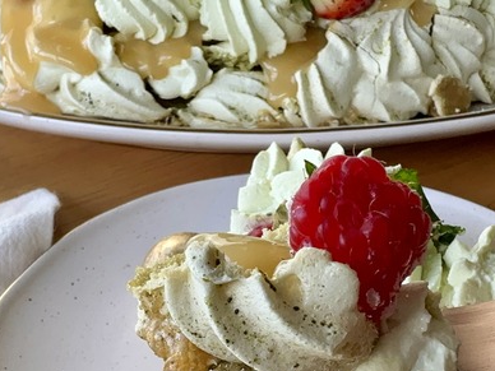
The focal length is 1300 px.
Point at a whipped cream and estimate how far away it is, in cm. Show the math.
Location: (269, 311)
Endpoints: (165, 278), (374, 342)
Size in the image = sqrt((374 - 165)^2 + (342 - 278)^2) = 219 px
Actual size ≈ 3.9 cm
Depth = focal length * actual size / size in the image = 1300 * 3.9 / 219 = 23.2 cm
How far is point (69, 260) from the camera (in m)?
0.297
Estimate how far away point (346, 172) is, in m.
0.236
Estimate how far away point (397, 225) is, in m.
0.234
